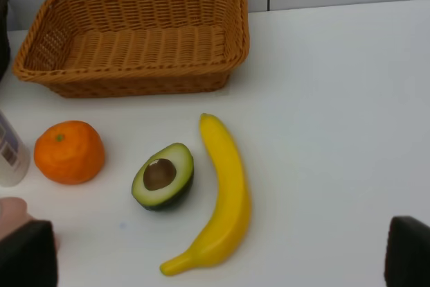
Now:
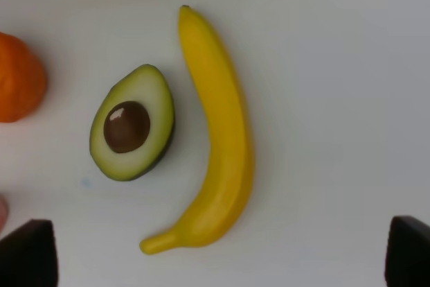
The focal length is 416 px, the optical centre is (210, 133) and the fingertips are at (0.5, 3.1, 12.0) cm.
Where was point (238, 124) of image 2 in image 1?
[238, 170]
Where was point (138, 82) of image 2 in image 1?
[170, 151]
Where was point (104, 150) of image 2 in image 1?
[142, 189]
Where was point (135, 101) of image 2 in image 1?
[167, 159]
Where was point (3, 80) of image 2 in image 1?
[81, 144]
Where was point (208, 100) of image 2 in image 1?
[217, 158]
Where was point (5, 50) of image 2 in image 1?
[86, 128]
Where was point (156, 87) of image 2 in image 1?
[182, 153]
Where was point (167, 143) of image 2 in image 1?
[187, 185]
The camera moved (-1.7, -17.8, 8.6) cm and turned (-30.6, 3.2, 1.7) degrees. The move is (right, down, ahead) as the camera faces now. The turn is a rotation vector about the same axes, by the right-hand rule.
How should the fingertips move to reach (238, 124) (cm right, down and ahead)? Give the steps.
In image 1: (238, 170)
Lens distortion: small
Without the rotation = (238, 170) rotated by (30.6, -3.2, -1.7) degrees = (213, -66)
Shift in y = -66 - 124 = -190 px
Pixels from centre = -66 - 133 = -199 px
Depth = (focal length * move down - pixels from centre * move ahead) / shift = (416 * (-17.8) - (-199) * 8.6) / (-190) = (-7404.8 - (-1711.4)) / (-190) = -5693.4 / (-190) = 30.0 cm
Right of the camera = (x - centre x) * depth / focal length = (238 - 210) * 30.0 / 416 = 2.0 cm
Down from the camera = (y - centre y) * depth / focal length = (124 - 133) * 30.0 / 416 = -0.6 cm
From the fingertips = (right, down, depth) - fingertips = (2.0, -0.6, 30.0) - (0.5, 3.1, 12.0) = (1.5, -3.7, 18.0) cm
Is that point where the fingertips would close? no
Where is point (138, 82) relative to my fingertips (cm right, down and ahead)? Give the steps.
In image 1: (170, 151)
Lens distortion: small
Without the rotation = (170, 151) rotated by (30.6, -3.2, -1.7) degrees = (136, -88)
Shift in y = -88 - 82 = -170 px
Pixels from centre = -88 - 133 = -221 px
Depth = (focal length * move down - pixels from centre * move ahead) / shift = (416 * (-17.8) - (-221) * 8.6) / (-170) = (-7404.8 - (-1900.6)) / (-170) = -5504.2 / (-170) = 32.4 cm
Right of the camera = (x - centre x) * depth / focal length = (138 - 210) * 32.4 / 416 = -5.6 cm
Down from the camera = (y - centre y) * depth / focal length = (82 - 133) * 32.4 / 416 = -4.0 cm
From the fingertips = (right, down, depth) - fingertips = (-5.6, -4.0, 32.4) - (0.5, 3.1, 12.0) = (-6.1, -7.1, 20.4) cm
Is that point where the fingertips would close? no
